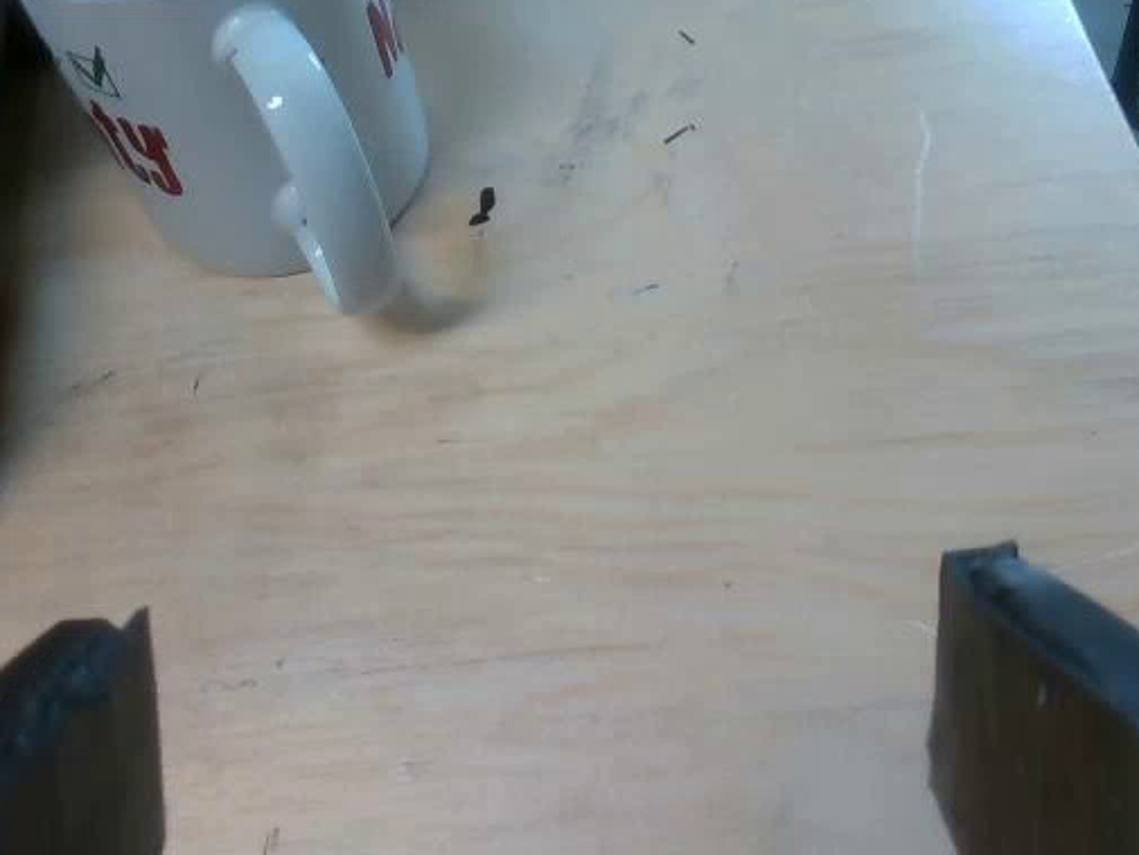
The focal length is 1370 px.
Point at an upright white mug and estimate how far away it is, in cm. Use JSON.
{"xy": [183, 34], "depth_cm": 29.1}
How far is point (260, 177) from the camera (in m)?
0.328
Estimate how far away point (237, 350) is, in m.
0.348
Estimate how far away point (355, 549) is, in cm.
30.9
